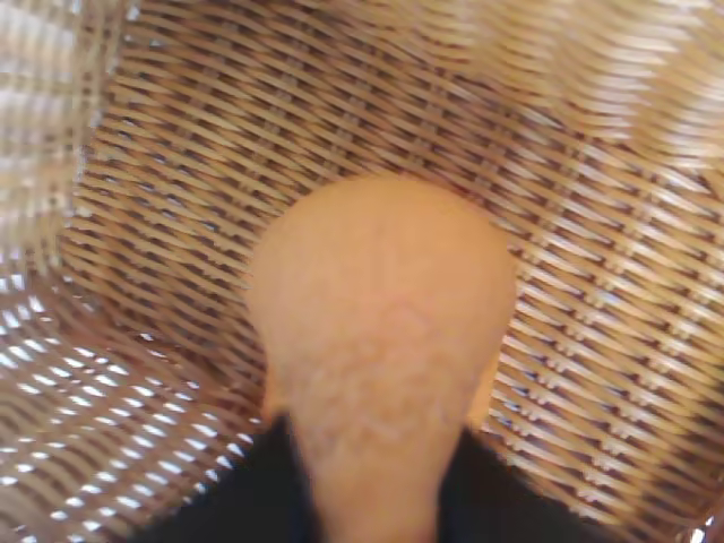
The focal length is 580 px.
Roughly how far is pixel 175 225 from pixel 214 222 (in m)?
0.012

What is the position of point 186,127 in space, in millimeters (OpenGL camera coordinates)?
(-53, 39, -173)

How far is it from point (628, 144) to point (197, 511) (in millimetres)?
134

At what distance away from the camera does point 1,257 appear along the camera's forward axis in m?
0.176

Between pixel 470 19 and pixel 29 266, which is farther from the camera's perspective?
pixel 29 266

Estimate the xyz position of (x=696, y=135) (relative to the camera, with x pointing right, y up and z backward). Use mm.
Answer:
(80, 30, -142)

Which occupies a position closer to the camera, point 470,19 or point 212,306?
point 470,19

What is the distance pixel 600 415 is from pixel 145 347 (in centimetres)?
13.5

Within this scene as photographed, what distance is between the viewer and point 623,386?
158 mm

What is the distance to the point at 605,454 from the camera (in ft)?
0.526

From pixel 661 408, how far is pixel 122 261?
0.161 meters

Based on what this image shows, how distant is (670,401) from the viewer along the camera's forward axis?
0.157m

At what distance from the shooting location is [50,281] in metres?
0.182

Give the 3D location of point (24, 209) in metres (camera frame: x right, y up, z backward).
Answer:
(-0.102, 0.015, -0.176)

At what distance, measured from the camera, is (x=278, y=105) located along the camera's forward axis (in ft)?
0.550

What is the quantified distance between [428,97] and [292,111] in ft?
0.128

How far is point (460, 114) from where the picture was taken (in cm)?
15.9

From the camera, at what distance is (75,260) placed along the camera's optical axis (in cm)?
18.3

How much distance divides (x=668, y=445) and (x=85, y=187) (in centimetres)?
18.4

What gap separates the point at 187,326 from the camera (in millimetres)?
179
